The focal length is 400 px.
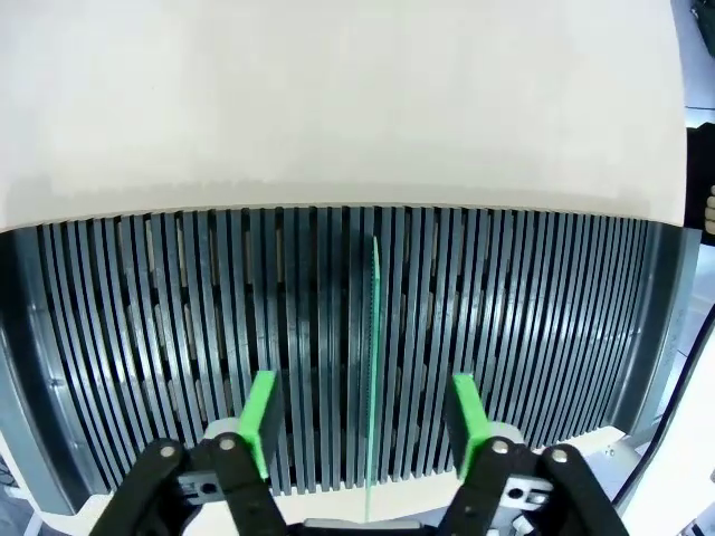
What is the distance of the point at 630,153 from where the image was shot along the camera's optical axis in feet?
0.795

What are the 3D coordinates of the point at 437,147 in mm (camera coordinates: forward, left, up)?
(212, -45, 74)

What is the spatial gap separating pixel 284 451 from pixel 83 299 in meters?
0.142

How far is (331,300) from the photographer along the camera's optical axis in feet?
0.659

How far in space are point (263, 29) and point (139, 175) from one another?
10.0 cm

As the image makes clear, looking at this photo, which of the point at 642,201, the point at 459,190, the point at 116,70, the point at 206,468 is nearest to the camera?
the point at 206,468

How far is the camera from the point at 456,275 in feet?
0.693

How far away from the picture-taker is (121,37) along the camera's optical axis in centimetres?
15.8

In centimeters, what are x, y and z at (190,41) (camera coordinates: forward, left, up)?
(16.8, 8.7, 12.3)

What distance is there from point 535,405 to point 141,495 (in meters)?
0.253

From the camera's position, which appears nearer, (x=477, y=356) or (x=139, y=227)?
(x=139, y=227)

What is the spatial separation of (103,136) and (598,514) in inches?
9.97

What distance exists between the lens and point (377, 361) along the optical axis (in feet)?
0.679

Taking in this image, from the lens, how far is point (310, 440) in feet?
0.724

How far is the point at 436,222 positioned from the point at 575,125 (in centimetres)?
13.1

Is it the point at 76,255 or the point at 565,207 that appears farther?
the point at 565,207

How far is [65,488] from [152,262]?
15.8cm

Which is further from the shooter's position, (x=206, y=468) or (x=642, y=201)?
(x=642, y=201)

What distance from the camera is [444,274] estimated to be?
0.209 m

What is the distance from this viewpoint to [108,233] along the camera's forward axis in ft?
0.542

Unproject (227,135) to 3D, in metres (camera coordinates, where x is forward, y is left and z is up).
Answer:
(0.187, 0.067, 0.073)

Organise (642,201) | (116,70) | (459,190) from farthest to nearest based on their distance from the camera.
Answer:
(642,201) > (459,190) > (116,70)

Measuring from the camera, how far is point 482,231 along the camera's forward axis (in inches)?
8.18
